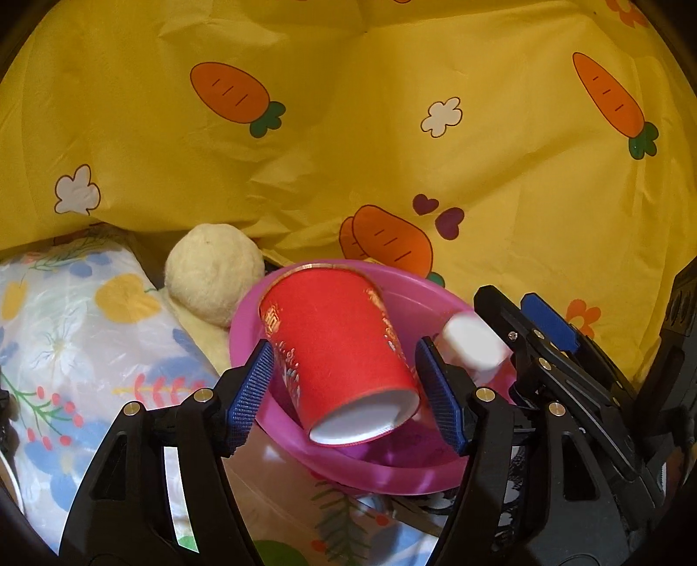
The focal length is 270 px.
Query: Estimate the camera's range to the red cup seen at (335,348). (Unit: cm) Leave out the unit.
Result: 10.8
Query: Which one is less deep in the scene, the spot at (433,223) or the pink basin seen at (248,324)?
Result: pink basin seen at (248,324)
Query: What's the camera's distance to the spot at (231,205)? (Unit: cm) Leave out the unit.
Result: 41.0
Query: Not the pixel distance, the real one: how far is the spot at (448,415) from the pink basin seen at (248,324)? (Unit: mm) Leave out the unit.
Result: 141
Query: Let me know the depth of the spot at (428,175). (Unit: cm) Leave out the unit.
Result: 32.4
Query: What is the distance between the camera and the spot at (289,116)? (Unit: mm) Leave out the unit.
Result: 366
